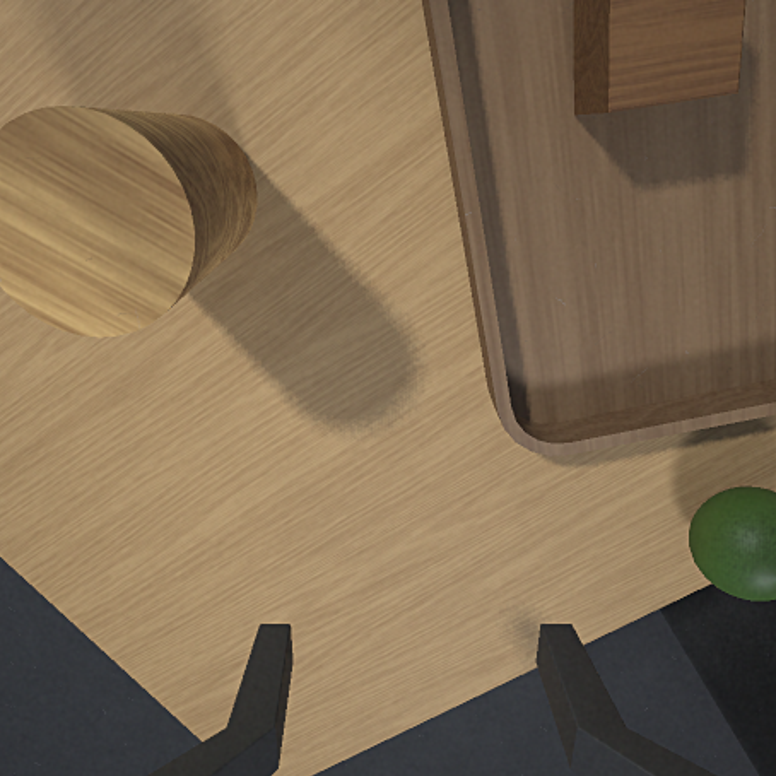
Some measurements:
Is the cylinder within a radius of 50mm around the gripper fingertips? True or false?
false
The block — how much sideways and how much up or down to line up (mm)?
65 right; 120 up
Looking at this frame, how far are the fingertips from the ball (mm)? Leave out the unit.
158
